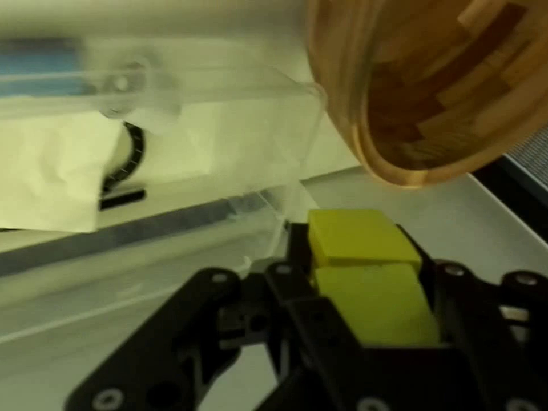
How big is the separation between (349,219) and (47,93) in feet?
0.765

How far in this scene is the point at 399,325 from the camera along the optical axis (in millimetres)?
119

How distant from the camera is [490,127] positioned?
38.2 centimetres

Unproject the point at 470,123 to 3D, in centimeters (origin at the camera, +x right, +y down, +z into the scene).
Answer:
(18.0, -7.5, 38.8)

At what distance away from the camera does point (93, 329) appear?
0.425 meters

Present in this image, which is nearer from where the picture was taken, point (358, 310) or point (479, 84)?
point (358, 310)

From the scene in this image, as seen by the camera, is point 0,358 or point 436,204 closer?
point 0,358

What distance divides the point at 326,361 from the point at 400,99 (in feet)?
1.162

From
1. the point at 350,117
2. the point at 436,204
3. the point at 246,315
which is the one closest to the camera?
the point at 246,315

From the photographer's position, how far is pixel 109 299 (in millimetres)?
438

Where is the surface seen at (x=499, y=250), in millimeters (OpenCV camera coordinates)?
(292, 58, 547)

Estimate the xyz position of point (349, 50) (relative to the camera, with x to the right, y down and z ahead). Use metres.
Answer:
(0.042, -0.087, 0.235)

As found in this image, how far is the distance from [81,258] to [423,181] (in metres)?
0.340

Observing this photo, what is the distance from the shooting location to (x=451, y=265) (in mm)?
130

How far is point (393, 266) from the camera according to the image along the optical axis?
0.449ft

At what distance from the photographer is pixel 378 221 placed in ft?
0.527

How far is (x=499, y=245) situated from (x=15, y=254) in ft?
1.844

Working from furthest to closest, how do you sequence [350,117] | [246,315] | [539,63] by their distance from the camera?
[539,63]
[350,117]
[246,315]

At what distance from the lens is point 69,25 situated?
28.8 cm

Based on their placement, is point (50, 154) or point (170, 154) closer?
point (50, 154)

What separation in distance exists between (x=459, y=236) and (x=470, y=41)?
24.6cm

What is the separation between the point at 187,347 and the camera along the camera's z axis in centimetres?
9.4

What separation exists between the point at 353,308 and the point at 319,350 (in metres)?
0.041
